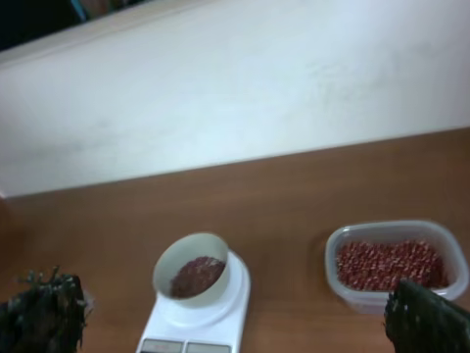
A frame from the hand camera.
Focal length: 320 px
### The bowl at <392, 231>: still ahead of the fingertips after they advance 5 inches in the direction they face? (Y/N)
Y

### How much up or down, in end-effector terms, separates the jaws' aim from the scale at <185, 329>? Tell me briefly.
12.8 inches down in the wrist view.

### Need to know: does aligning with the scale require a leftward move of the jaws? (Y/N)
Y

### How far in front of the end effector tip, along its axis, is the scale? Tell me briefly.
The scale: 10.1 inches.

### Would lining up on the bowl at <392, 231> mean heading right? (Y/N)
Y

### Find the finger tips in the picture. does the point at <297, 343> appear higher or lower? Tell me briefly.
The point at <297, 343> is lower in the picture.

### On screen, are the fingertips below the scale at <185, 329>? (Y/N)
N.

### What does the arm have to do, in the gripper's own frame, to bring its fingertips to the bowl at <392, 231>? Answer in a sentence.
Move 8.3 inches right, 7.3 inches down and 11.9 inches forward.

